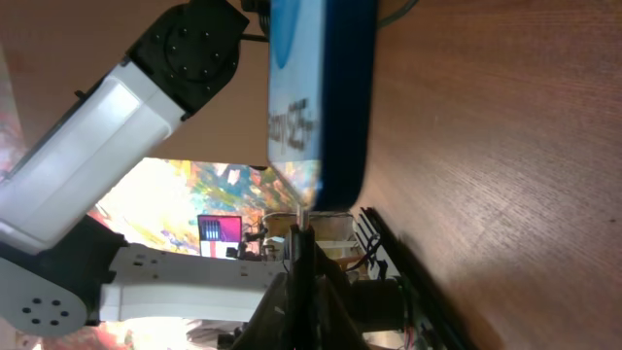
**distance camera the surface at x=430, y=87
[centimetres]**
41.1 centimetres

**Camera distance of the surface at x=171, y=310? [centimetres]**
31.5 centimetres

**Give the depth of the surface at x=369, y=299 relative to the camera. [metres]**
0.382 metres

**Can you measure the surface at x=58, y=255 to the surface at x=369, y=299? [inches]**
12.8 inches

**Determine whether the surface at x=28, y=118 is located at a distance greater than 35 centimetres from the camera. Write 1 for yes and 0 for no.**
1

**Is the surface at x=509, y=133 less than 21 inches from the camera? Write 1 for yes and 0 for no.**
1

